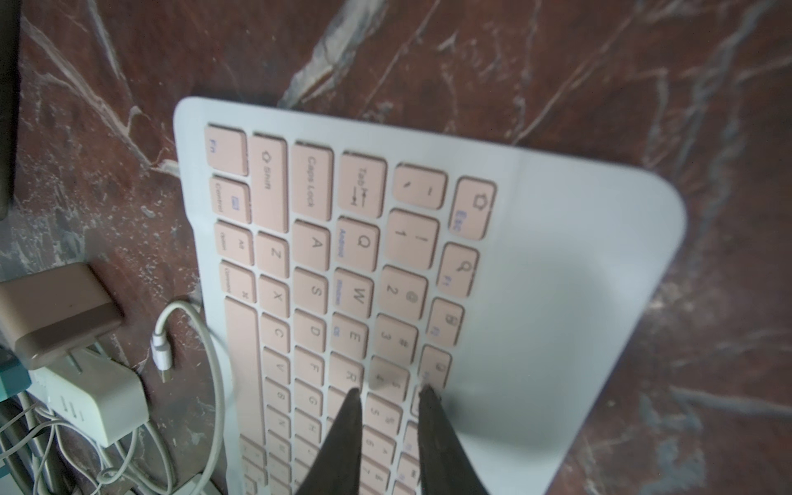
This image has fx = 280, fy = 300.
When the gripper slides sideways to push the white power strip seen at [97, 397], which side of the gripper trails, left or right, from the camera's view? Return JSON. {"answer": "right"}
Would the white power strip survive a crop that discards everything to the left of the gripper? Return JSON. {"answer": "no"}
